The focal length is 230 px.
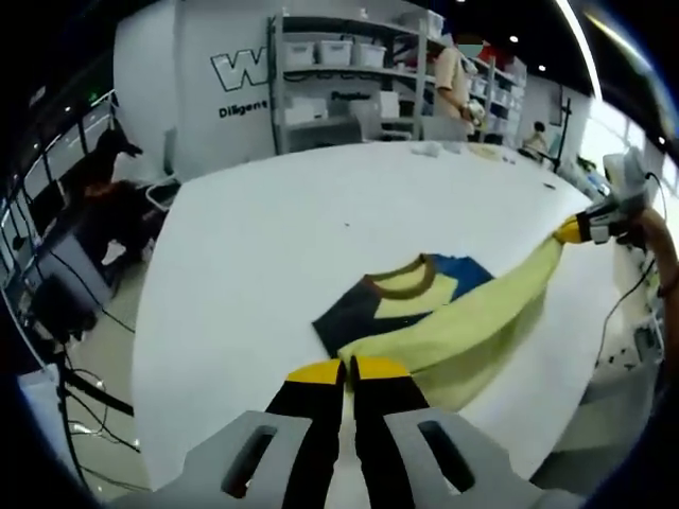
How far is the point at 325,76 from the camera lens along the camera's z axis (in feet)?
6.56

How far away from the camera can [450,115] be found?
1.20 meters

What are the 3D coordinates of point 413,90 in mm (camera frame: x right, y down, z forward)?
(957, -2269, 2422)

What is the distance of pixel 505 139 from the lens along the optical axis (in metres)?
3.11

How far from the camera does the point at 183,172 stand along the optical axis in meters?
1.88

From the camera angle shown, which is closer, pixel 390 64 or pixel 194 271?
pixel 194 271

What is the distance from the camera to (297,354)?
0.892 ft

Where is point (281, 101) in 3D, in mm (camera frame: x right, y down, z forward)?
(-517, -1264, 1503)

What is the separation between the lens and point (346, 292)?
34.7cm

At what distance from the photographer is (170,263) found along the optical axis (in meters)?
0.40

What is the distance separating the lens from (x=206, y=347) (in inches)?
10.54

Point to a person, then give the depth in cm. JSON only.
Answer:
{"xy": [451, 80], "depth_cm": 102.8}

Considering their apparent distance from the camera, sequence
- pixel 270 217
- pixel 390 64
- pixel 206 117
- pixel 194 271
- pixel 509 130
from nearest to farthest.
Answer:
1. pixel 194 271
2. pixel 270 217
3. pixel 206 117
4. pixel 390 64
5. pixel 509 130

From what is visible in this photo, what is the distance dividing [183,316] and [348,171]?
63.7cm

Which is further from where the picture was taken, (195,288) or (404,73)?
(404,73)

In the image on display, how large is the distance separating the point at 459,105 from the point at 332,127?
1.59m

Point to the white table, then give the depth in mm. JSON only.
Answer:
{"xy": [265, 233], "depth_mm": 466}

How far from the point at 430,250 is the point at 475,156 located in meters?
0.97

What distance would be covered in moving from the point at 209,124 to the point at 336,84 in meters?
1.52
